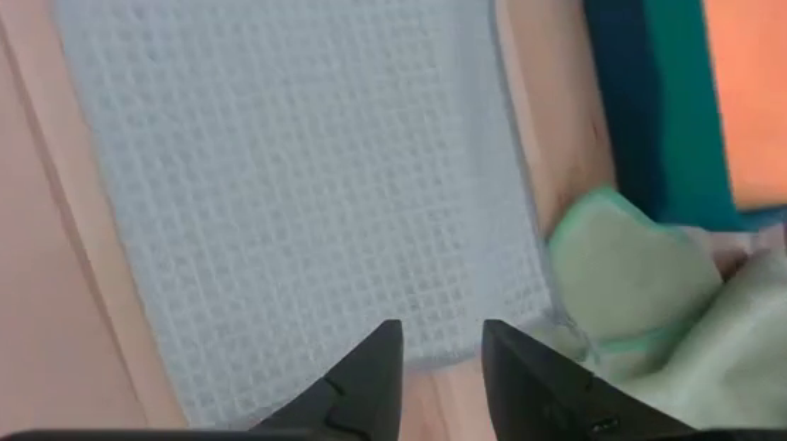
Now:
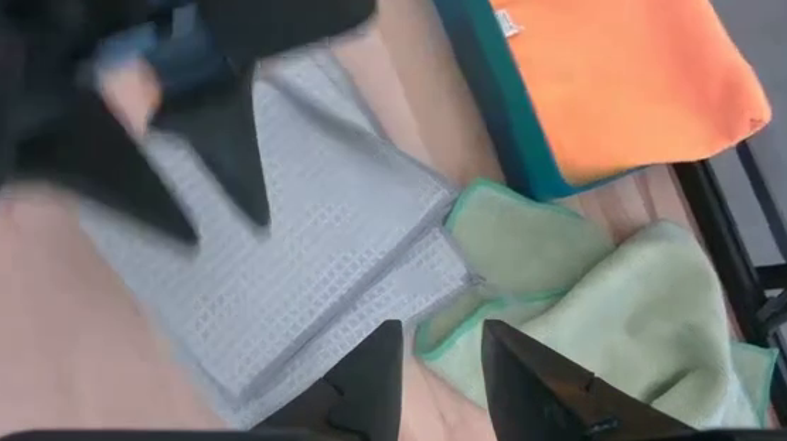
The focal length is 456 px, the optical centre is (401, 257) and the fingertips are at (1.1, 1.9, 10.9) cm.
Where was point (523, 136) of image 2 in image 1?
[679, 126]
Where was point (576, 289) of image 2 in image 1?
[689, 336]
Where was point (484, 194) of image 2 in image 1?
[602, 207]
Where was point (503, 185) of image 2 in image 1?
[624, 198]
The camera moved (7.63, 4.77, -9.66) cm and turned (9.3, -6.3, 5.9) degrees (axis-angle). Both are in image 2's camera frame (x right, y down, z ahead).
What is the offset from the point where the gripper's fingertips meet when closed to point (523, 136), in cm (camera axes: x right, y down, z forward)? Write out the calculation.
In image 1: (679, 126)
Lens distortion: small
With the camera's turn undone = (679, 126) rotated by (-9.3, 6.3, -5.9) degrees = (728, 165)
Parallax in x = 728 − 523 = 205 px
Pixels from centre = 728 − 401 = 327 px
Depth = (focal length × move right − pixels from centre × move ahead) ÷ parallax = (456 × 7.63 − 327 × (-9.66)) ÷ 205 = (3479.28 − (-3158.82)) ÷ 205 = 6638.1 ÷ 205 = 32.4 cm
Right of the camera = (x − centre x) × depth ÷ focal length = (523 − 401) × 32.4 ÷ 456 = 8.7 cm
Down from the camera = (y − centre y) × depth ÷ focal length = (136 − 257) × 32.4 ÷ 456 = -8.6 cm
Offset = (right, down, depth) − fingertips = (8.7, -8.6, 32.4) − (1.1, 1.9, 10.9) = (7.6, -10.5, 21.5) cm
Between the fingers? no
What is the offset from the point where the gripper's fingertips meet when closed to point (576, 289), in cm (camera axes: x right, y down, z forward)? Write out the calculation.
In image 1: (689, 336)
Lens distortion: small
With the camera's turn undone = (689, 336) rotated by (-9.3, 6.3, -5.9) degrees = (790, 388)
Parallax in x = 790 − 576 = 214 px
Pixels from centre = 790 − 401 = 389 px
Depth = (focal length × move right − pixels from centre × move ahead) ÷ parallax = (456 × 7.63 − 389 × (-9.66)) ÷ 214 = (3479.28 − (-3757.74)) ÷ 214 = 7237.02 ÷ 214 = 33.8 cm
Right of the camera = (x − centre x) × depth ÷ focal length = (576 − 401) × 33.8 ÷ 456 = 13.0 cm
Down from the camera = (y − centre y) × depth ÷ focal length = (289 − 257) × 33.8 ÷ 456 = 2.4 cm
Offset = (right, down, depth) − fingertips = (13.0, 2.4, 33.8) − (1.1, 1.9, 10.9) = (11.9, 0.5, 22.9) cm
Between the fingers? no
